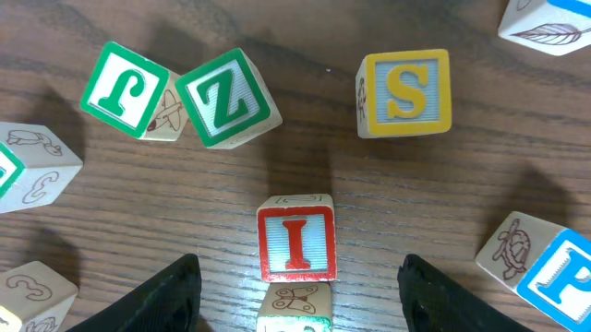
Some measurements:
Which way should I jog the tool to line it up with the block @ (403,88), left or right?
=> Right.
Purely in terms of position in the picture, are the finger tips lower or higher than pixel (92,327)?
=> Higher.
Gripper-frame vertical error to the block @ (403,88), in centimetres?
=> Up by 5.0 cm.
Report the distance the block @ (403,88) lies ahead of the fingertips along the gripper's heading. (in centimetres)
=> About 3.9 cm.
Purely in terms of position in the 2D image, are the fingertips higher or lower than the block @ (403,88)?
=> Lower.
